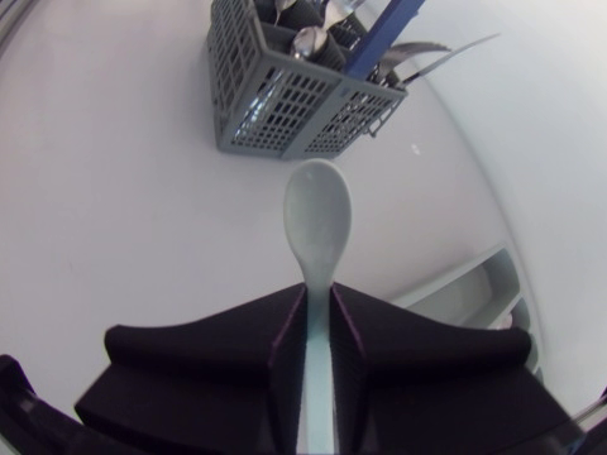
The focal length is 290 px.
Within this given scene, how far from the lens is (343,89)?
204 millimetres

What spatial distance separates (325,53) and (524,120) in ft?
1.792

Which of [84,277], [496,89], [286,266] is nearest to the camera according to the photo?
[84,277]

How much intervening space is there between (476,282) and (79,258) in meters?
0.476

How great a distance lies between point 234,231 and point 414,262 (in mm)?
214

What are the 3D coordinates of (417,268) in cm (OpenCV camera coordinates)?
(13.7, 5.1, 32.6)

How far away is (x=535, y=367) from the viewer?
0.971 ft

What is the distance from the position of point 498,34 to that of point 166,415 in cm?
80.4

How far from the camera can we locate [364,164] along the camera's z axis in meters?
0.351

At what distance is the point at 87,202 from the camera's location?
0.178 meters

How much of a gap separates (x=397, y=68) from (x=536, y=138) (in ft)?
1.186

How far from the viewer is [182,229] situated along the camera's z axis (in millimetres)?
212

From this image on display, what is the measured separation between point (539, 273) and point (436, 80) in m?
0.556

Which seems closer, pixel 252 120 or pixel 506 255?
pixel 252 120

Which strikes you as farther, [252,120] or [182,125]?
[182,125]

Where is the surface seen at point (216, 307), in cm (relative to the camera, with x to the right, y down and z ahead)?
(-6.5, 6.0, 20.2)

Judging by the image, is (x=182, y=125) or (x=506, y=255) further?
(x=506, y=255)

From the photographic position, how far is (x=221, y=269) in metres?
0.216

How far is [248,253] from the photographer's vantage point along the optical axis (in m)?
0.232

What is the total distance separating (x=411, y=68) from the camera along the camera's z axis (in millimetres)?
622

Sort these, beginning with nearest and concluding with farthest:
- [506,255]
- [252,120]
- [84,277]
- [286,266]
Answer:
[84,277], [252,120], [286,266], [506,255]

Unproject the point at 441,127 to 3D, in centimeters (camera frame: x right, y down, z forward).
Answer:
(30.1, -21.8, 54.9)

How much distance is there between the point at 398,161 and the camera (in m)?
0.395
